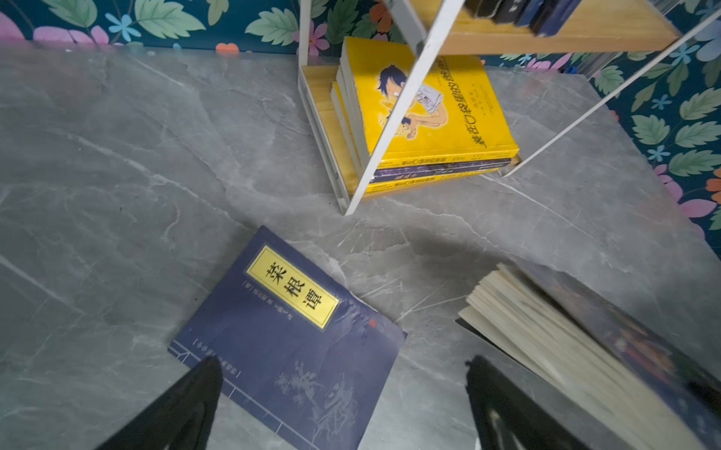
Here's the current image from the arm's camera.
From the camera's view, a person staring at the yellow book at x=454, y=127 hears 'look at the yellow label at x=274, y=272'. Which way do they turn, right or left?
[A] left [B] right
[A] left
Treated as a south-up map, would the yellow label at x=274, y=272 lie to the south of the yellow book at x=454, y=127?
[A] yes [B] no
[B] no
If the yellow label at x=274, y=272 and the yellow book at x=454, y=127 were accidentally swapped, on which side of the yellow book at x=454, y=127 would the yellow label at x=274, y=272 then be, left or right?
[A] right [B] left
[A] right
